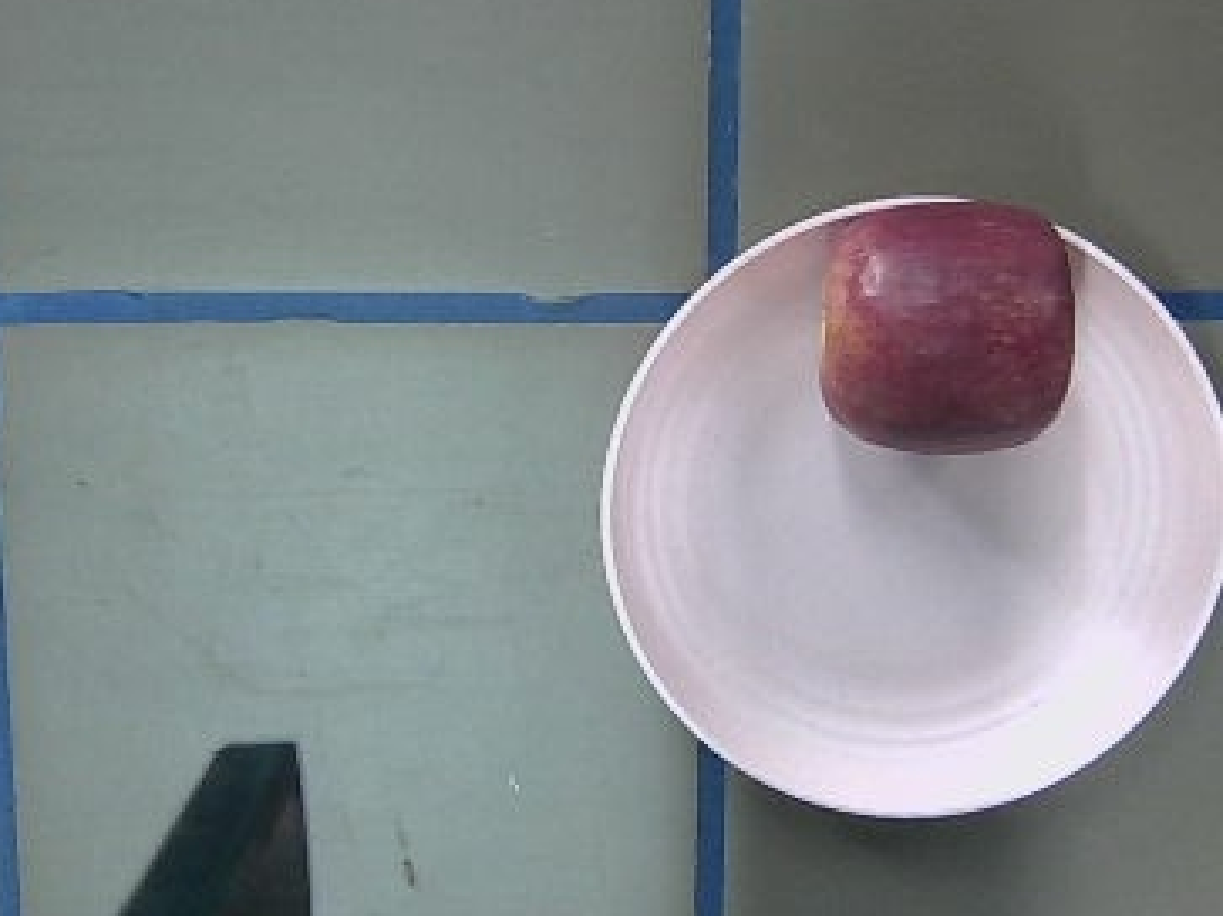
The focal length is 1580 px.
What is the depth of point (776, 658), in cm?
51.8
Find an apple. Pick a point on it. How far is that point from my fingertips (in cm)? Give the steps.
Where the fingertips would meet: at (774, 783), depth ~ 15.9 cm
Apple: at (945, 291), depth ~ 43.6 cm
Ahead = object depth - fingertip depth = 43.6 - 15.9 = 27.7 cm
Right of the fingertips ~ 6.7 cm
Down from the fingertips ~ -6.9 cm
Total distance = sqrt(ahead**2 + right**2 + down**2) = sqrt(27.7**2 + 6.7**2 + (-6.9)**2) = 29.3 cm
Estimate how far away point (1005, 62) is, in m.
0.499
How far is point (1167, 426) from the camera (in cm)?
49.7
